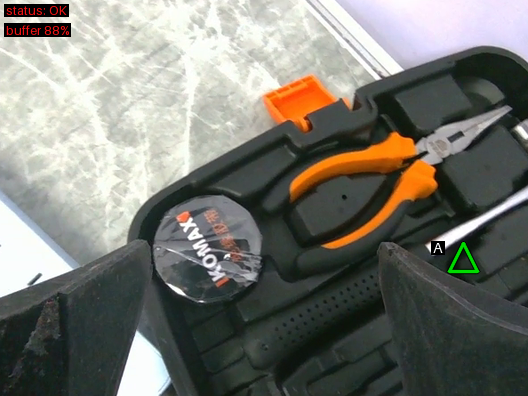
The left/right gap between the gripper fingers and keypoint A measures 10 centimeters right.
